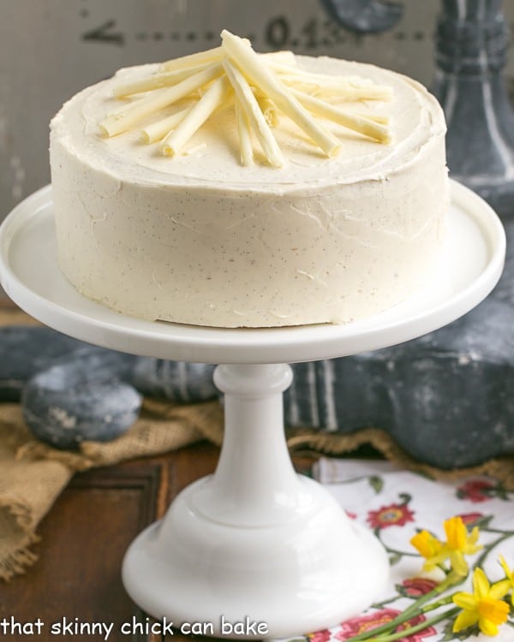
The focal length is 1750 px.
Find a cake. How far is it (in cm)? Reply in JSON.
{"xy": [252, 197], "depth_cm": 88.6}
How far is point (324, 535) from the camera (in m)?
1.05
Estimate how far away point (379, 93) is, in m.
0.99
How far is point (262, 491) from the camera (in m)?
1.04
